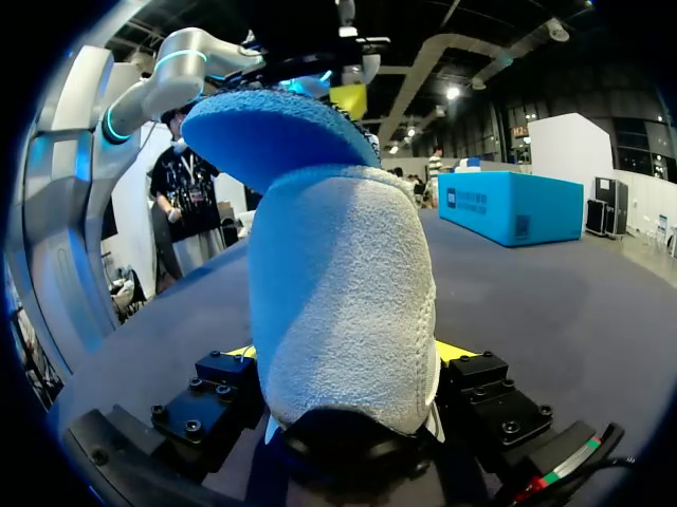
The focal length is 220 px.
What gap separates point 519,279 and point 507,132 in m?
7.038

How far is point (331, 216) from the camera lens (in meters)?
0.064

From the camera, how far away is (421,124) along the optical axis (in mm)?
5753

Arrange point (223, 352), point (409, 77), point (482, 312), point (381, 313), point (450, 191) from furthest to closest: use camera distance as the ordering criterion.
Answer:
point (409, 77), point (450, 191), point (482, 312), point (223, 352), point (381, 313)

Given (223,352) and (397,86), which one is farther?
(397,86)

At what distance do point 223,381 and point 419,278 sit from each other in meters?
0.082

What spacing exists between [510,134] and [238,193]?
714.0 cm

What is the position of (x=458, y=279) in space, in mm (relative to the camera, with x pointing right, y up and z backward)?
(133, -25, -257)

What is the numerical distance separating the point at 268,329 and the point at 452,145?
747.9 centimetres

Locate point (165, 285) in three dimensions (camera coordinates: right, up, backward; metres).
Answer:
(-2.320, -0.320, -2.017)

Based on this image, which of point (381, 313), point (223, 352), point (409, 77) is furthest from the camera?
point (409, 77)

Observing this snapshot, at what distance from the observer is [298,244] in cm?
6.3

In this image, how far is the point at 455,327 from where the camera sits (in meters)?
0.172

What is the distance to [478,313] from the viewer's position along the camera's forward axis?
18.6 cm

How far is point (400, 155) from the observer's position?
6026 mm

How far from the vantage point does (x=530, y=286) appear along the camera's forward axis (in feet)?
0.680

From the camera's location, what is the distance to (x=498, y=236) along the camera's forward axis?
1.197ft

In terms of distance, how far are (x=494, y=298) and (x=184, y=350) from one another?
324 millimetres

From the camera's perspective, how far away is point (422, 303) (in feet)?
0.213

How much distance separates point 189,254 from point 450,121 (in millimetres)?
7478

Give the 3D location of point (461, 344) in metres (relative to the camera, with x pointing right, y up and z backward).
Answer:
(0.085, -0.067, -0.151)

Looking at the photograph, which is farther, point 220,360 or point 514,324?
point 514,324

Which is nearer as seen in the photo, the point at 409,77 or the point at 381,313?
the point at 381,313
